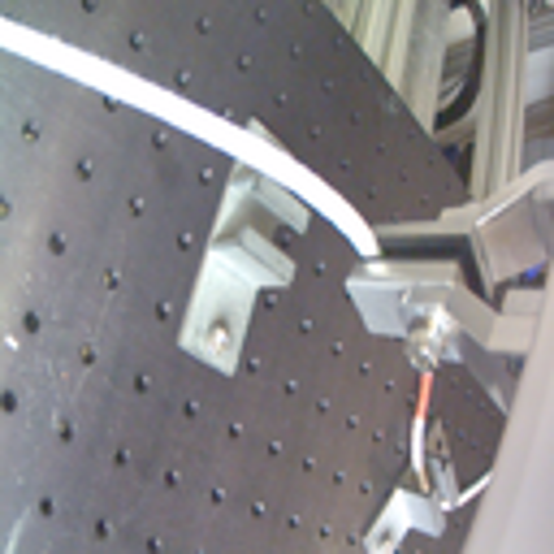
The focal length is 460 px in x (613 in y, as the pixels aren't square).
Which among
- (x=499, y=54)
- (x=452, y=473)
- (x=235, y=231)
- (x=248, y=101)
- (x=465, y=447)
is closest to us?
(x=235, y=231)

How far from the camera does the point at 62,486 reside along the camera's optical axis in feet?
0.54

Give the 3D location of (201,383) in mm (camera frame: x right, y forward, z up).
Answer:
(-32, 201, -34)

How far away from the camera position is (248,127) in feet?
0.70

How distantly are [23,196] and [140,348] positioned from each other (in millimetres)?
66

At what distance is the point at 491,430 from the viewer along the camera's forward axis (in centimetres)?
36.2

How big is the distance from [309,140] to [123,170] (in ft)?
0.34

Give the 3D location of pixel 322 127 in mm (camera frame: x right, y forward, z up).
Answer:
(26, 247, 63)

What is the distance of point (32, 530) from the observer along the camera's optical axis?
0.511 feet

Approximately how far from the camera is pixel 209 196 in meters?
0.20

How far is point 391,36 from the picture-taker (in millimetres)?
308

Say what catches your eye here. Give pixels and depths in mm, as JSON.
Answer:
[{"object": "fixture", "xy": [240, 274], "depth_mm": 210}]

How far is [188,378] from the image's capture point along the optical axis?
0.20 m

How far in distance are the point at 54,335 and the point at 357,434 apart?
172mm

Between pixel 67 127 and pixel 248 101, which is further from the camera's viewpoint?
pixel 248 101

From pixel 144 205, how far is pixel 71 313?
1.80 inches

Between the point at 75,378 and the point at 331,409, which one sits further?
the point at 331,409

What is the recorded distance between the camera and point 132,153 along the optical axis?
18.4 cm
